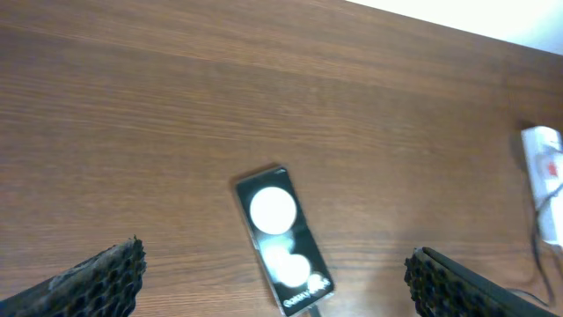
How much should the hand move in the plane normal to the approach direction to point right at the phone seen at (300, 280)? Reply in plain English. The gripper should go 2.2 centimetres to the right and 20.2 centimetres down.
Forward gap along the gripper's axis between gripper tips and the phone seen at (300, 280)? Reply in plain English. 16.6 centimetres forward.
